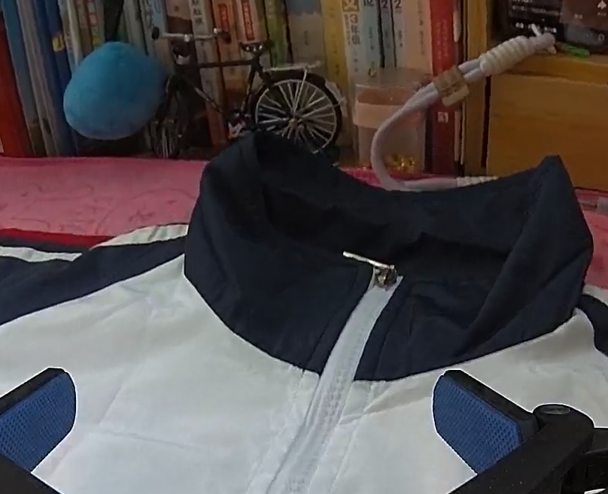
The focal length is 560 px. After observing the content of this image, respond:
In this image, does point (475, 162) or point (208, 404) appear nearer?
point (208, 404)

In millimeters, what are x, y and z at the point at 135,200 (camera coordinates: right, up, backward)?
(-117, 33, -382)

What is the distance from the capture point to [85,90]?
378mm

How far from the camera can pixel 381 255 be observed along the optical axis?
28.6 centimetres

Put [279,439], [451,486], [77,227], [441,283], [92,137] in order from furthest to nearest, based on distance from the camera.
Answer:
[92,137]
[77,227]
[441,283]
[279,439]
[451,486]

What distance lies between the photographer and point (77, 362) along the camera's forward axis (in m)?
0.228

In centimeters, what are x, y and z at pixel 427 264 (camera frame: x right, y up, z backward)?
(6.1, -0.9, -27.5)

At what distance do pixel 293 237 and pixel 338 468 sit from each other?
131mm

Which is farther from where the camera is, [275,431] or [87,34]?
[87,34]

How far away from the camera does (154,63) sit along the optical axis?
401 millimetres

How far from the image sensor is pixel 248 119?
16.08 inches

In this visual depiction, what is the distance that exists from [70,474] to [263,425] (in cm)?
7.3

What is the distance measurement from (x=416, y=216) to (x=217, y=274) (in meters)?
0.111

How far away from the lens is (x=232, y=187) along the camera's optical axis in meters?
0.279

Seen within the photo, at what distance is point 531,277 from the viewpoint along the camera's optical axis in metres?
0.222

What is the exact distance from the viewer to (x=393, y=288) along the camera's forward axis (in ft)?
0.857

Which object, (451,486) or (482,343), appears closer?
(451,486)

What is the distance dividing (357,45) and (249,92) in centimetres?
8.6

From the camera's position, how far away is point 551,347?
202mm

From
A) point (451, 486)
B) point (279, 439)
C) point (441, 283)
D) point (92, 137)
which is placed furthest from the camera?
point (92, 137)

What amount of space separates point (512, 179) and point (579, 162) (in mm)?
82

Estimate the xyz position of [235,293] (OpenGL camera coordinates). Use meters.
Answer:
(-0.030, -0.021, -0.248)

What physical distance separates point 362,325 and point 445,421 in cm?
11.3
